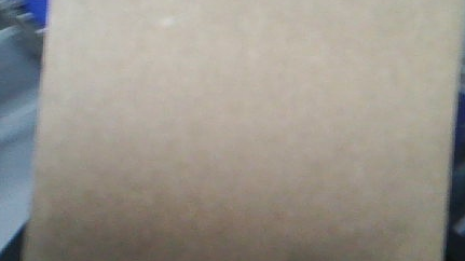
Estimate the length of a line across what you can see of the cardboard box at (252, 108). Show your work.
True size: about 6.1 cm
Edge pixels: (39, 90), (452, 125)
Size in pixels = sqrt((452 - 39)^2 + (125 - 90)^2) = 414 px
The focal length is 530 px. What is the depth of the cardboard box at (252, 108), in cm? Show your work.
Depth = focal length * true size / size in pixels = 530 * 6.1 / 414 = 7.8 cm
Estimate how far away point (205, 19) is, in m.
0.078
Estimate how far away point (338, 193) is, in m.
0.077
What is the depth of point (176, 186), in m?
0.077
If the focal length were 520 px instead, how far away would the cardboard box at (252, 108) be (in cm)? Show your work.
Depth = focal length * true size / size in pixels = 520 * 6.1 / 414 = 7.7 cm
